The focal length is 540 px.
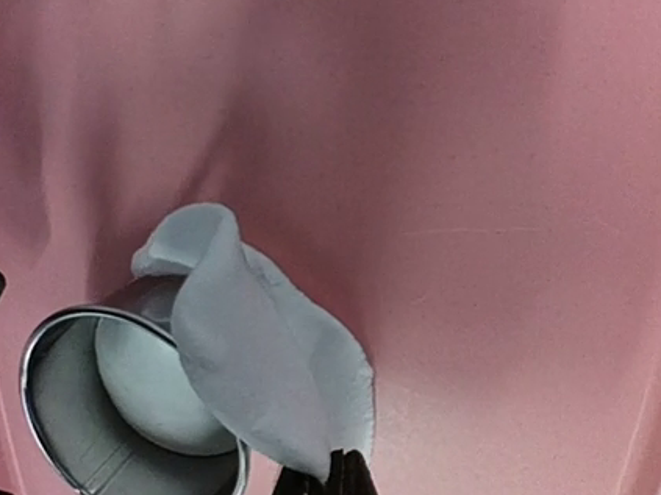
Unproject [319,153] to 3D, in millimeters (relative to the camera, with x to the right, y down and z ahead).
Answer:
(-3, -22, 127)

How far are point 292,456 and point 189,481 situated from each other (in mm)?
69

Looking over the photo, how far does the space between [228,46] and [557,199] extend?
0.288 feet

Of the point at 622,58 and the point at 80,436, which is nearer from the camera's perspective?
the point at 622,58

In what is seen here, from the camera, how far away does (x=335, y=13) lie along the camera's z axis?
119mm

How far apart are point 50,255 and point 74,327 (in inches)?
1.25

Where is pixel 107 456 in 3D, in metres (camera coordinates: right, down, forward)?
(-0.062, 0.059, 0.134)

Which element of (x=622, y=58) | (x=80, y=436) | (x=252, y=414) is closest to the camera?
(x=252, y=414)

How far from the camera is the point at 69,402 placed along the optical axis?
0.130m

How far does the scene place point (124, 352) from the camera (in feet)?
0.461

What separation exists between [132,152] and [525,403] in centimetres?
12.3

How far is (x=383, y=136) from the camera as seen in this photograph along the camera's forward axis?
0.123m

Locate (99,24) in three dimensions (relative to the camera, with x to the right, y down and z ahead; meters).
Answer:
(-0.064, -0.060, 0.129)

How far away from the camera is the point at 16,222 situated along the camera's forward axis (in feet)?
0.484

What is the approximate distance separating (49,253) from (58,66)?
0.055 m

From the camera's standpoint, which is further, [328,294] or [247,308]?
[328,294]

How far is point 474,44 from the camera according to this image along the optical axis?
0.115m

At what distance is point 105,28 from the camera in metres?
0.129

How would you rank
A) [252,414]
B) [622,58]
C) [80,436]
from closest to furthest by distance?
[252,414] < [622,58] < [80,436]

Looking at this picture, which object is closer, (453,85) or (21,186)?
(453,85)

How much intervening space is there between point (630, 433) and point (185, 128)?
145 mm

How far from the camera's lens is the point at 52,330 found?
0.114 metres

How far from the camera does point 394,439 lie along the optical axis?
140 mm
